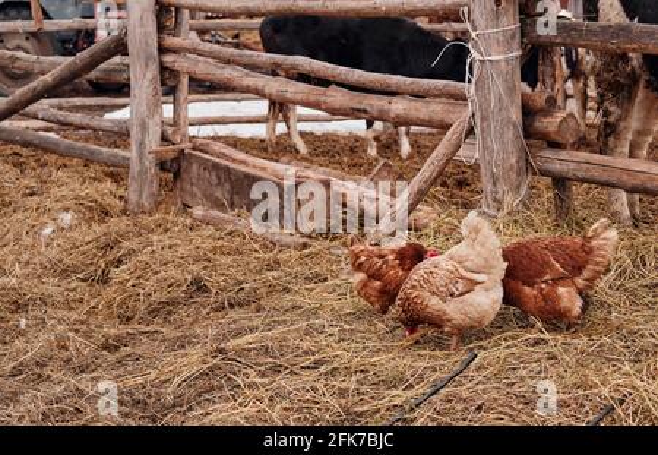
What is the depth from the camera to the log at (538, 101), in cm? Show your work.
Edge pixels: (521, 103), (555, 101)
Real size across the view: about 19.9 cm
Size in pixels = sqrt((555 - 521)^2 + (103 - 101)^2) = 34 px
Focal length: about 1040 px
Distance from the camera = focal length * real size / size in pixels = 1040 * 19.9 / 34 = 608.7 cm
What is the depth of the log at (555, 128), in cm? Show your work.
Edge pixels: (523, 129), (581, 129)
Real size across the view: about 33.0 cm
Size in pixels = 581 - 523 = 58 px
Distance from the camera = focal length * real size / size in pixels = 1040 * 33.0 / 58 = 591.7 cm
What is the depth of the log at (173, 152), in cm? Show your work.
Edge pixels: (150, 153), (191, 145)
Real size across the view: about 31.9 cm
Size in pixels = sqrt((191 - 150)^2 + (153 - 145)^2) = 42 px
Distance from the camera = focal length * real size / size in pixels = 1040 * 31.9 / 42 = 789.9 cm
